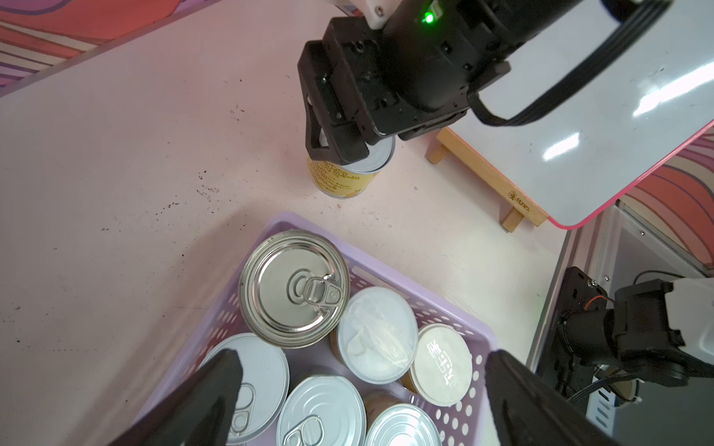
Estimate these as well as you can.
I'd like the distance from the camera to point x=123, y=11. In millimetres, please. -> 384 mm.
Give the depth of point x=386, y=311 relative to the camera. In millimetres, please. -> 238 mm.
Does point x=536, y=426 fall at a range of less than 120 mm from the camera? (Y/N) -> Y.
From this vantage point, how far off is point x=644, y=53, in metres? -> 0.290 m.
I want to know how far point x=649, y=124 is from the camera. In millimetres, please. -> 306 mm.
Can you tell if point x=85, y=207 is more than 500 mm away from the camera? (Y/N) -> N.
